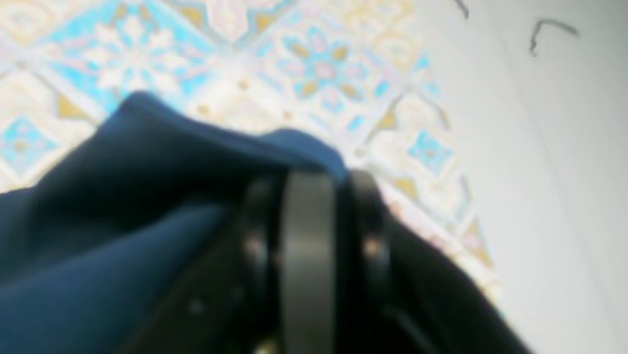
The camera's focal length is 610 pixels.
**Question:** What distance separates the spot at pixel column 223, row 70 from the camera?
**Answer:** The spot at pixel column 223, row 70 sits 39.3 centimetres from the camera.

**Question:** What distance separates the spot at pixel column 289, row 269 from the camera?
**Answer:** The spot at pixel column 289, row 269 sits 9.3 centimetres from the camera.

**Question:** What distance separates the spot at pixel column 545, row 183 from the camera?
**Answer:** The spot at pixel column 545, row 183 sits 43.3 centimetres from the camera.

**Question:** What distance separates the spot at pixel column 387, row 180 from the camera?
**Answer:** The spot at pixel column 387, row 180 sits 38.9 centimetres from the camera.

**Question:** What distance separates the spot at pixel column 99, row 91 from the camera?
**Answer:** The spot at pixel column 99, row 91 sits 35.9 centimetres from the camera.

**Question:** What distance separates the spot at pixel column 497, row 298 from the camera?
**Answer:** The spot at pixel column 497, row 298 sits 36.6 centimetres from the camera.

